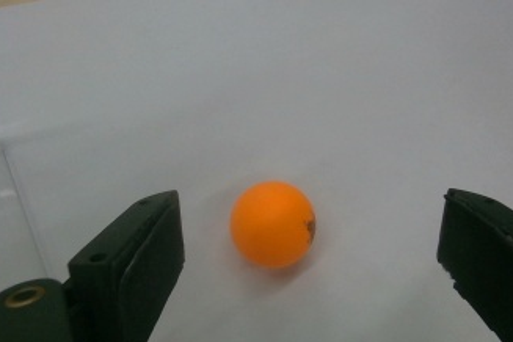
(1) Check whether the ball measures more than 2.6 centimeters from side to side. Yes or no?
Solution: Yes
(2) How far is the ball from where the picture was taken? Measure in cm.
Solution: 14.4 centimeters
